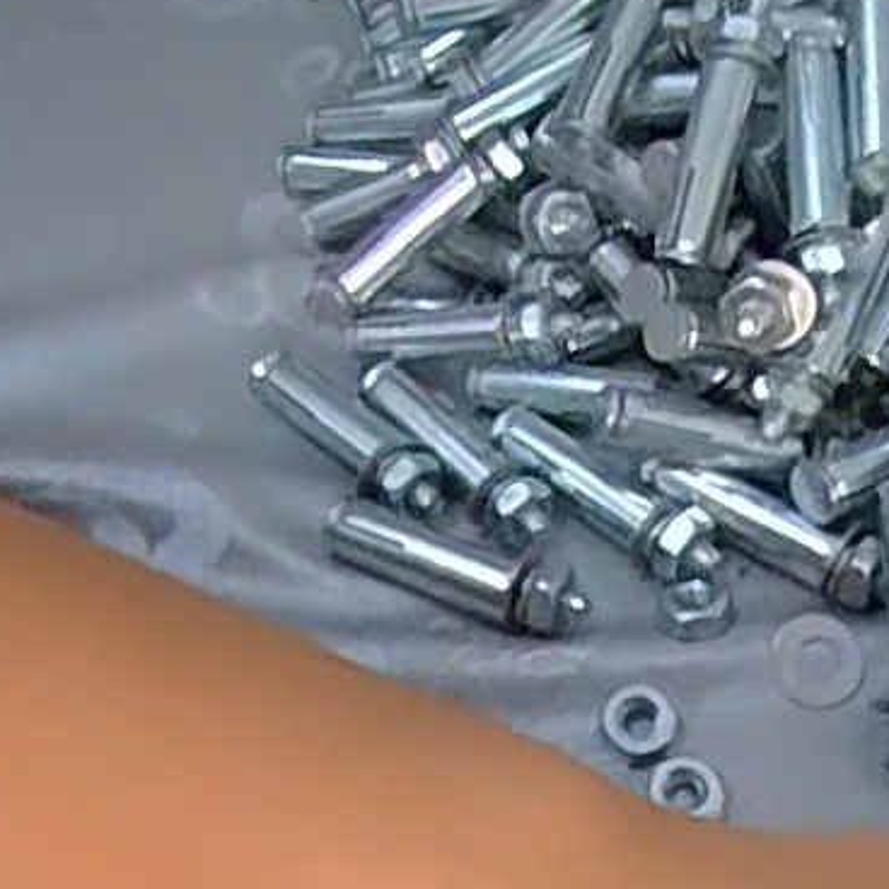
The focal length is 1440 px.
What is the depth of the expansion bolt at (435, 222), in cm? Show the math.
Opposite edges: (325, 303), (526, 135)
True size ≈ 5.7 cm
Size in the image = √((526 − 325)² + (303 − 135)²) = 262 px
Distance from the camera = focal length × true size / size in the image = 1440 × 5.7 / 262 = 31.3 cm
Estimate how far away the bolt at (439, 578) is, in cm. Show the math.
Opposite edges: (324, 526), (588, 618)
True size ≈ 5.4 cm
Size in the image = √((588 − 324)² + (618 − 526)²) = 280 px
Distance from the camera = focal length × true size / size in the image = 1440 × 5.4 / 280 = 27.8 cm
